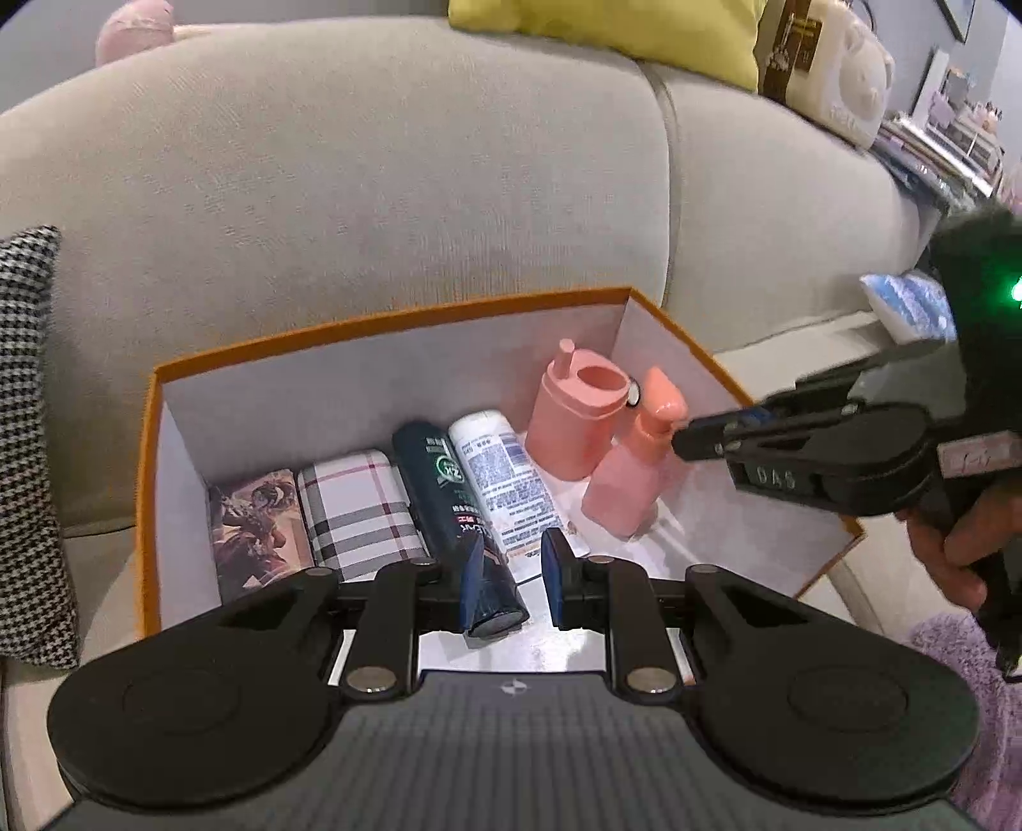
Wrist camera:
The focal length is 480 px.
If this photo were flipped left to right, would the pink pump bottle at 626,483 appear to the right or left of the dark bottle at 445,503?
left
Would shifting the dark bottle at 445,503 to the left, in the camera's view, reduce its clearance from the pink pump bottle at 626,483?
no
